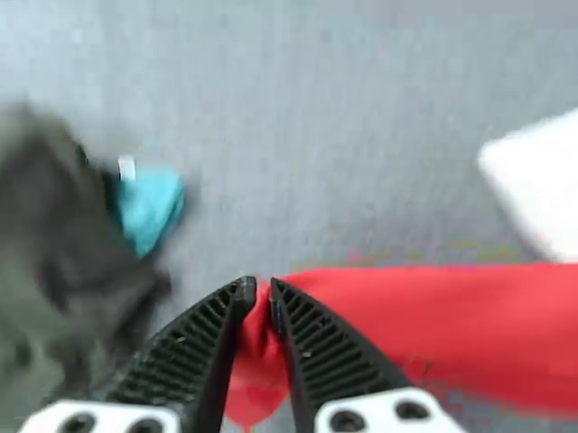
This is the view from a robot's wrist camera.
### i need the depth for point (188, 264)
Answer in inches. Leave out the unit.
13.2

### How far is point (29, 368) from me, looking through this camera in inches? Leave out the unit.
11.2

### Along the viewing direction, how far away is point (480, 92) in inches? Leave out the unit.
15.9

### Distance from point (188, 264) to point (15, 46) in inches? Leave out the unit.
11.2

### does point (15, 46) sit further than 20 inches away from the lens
No

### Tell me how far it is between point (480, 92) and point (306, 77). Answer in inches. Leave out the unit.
6.7

